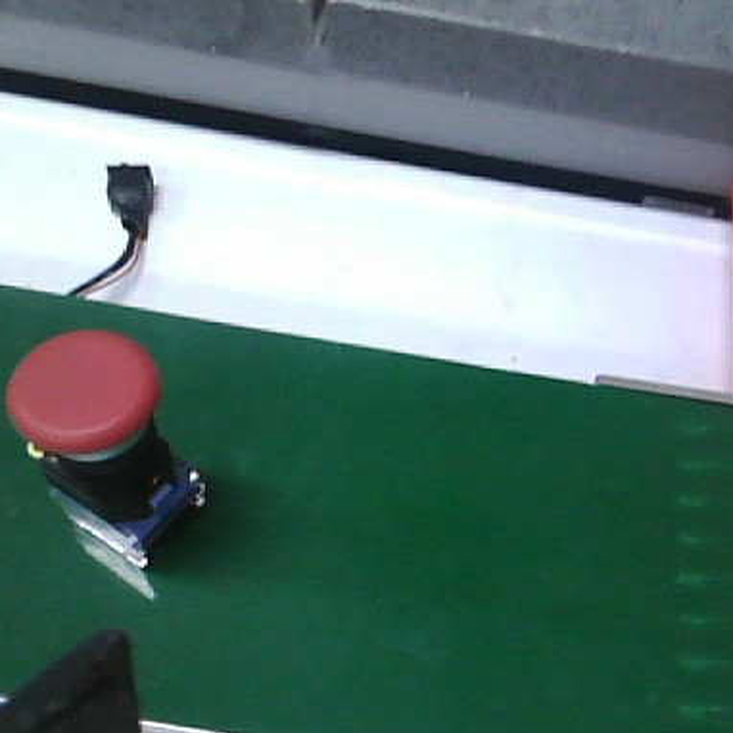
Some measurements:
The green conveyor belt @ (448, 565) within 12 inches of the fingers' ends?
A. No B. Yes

B. Yes

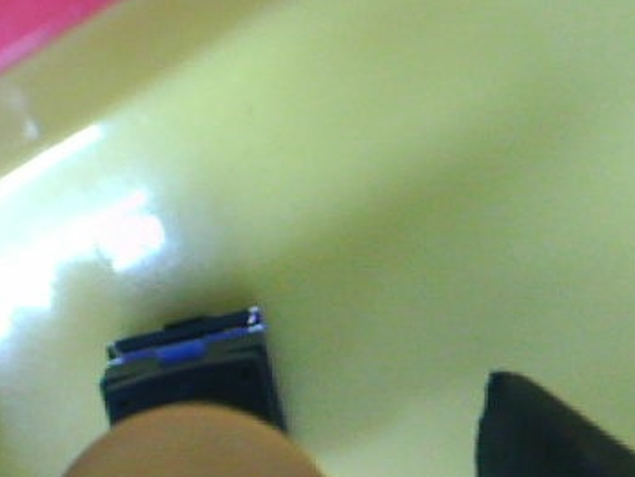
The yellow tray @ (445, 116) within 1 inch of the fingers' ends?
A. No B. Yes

A. No

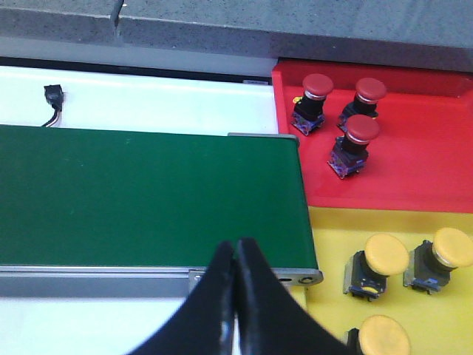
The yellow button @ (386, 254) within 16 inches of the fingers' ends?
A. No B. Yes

B. Yes

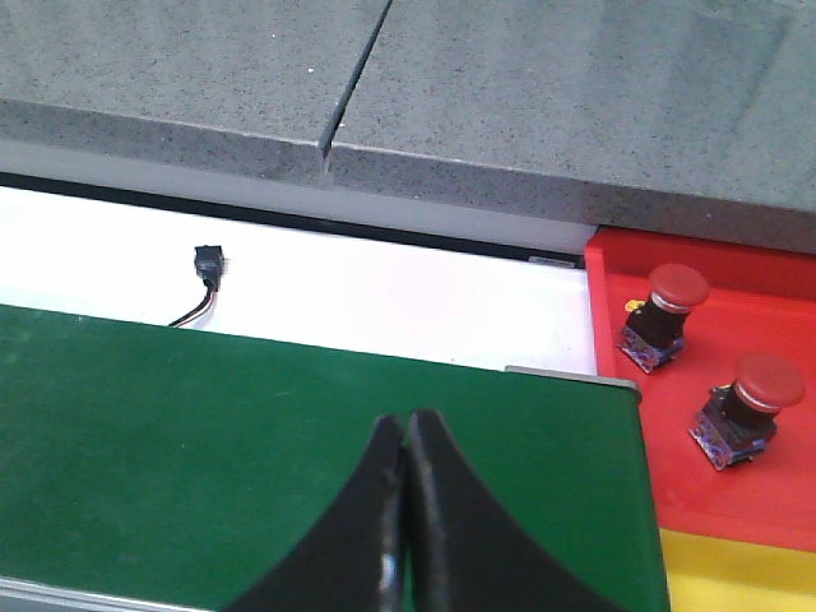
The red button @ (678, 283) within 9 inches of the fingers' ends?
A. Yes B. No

B. No

